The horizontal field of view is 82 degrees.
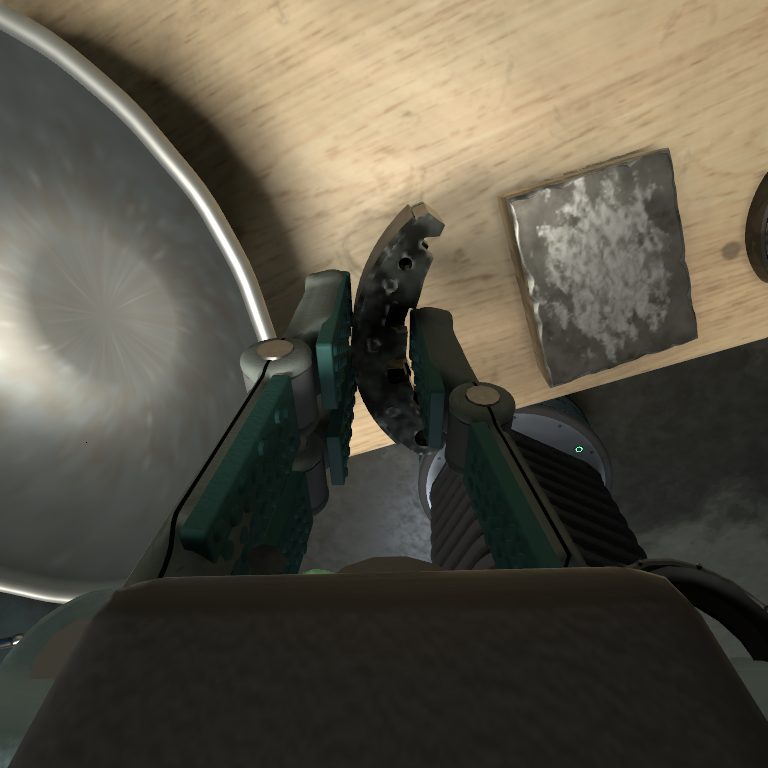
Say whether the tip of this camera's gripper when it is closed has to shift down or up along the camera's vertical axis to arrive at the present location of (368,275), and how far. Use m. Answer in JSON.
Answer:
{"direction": "up", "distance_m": 0.024}

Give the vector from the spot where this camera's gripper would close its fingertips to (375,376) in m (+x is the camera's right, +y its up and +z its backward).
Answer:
(-0.002, -0.005, -0.011)

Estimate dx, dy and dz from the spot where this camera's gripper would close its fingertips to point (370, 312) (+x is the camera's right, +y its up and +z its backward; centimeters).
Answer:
(-0.4, 1.4, 0.1)

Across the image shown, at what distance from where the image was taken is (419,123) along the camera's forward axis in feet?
0.878

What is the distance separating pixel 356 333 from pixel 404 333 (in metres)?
0.015

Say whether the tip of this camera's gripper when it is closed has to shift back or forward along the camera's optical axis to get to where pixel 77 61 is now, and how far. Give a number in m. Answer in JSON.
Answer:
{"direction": "forward", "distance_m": 0.037}

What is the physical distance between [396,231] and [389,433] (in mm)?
69

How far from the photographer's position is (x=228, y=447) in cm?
6.8

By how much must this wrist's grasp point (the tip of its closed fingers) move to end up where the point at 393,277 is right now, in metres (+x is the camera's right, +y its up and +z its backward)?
(0.003, 0.023, 0.007)

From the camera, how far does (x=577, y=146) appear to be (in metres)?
0.265

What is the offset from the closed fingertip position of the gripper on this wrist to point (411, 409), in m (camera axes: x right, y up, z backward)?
(0.010, -0.016, -0.018)

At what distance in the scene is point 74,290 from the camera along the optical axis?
13.07 inches

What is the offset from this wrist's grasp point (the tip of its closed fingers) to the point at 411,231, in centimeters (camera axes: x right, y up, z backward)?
(0.8, 3.4, 1.3)

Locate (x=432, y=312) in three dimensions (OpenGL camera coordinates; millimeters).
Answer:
(15, 22, -136)

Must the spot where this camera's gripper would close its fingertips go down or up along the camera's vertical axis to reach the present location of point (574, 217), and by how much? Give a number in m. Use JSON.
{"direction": "up", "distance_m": 0.086}

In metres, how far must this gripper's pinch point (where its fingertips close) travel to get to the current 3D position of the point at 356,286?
0.191

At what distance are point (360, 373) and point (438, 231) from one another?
5.0 cm

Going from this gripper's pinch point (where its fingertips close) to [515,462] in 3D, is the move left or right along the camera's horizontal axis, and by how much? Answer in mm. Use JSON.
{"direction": "right", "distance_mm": 25}

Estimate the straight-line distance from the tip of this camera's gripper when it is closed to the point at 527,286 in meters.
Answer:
0.166

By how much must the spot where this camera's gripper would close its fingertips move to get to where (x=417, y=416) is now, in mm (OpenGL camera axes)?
(12, -19, -20)
